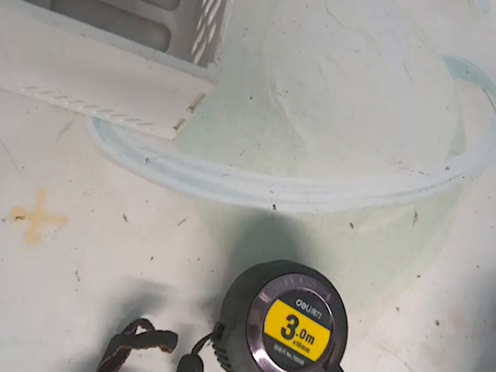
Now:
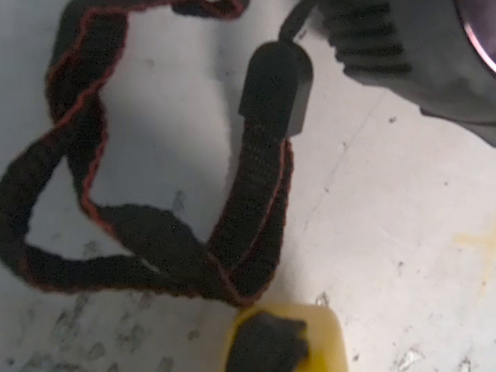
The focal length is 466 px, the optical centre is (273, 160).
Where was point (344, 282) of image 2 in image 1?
out of view
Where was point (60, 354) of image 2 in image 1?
out of view
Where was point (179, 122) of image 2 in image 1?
out of view
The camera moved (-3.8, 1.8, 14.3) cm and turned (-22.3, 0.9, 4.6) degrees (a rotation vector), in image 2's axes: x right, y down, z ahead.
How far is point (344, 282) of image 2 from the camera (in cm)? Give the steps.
Same point in image 1: out of view, so can't triangulate
Depth ≈ 11.6 cm
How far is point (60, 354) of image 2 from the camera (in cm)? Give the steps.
Same point in image 1: out of view, so can't triangulate
Depth ≈ 9.3 cm
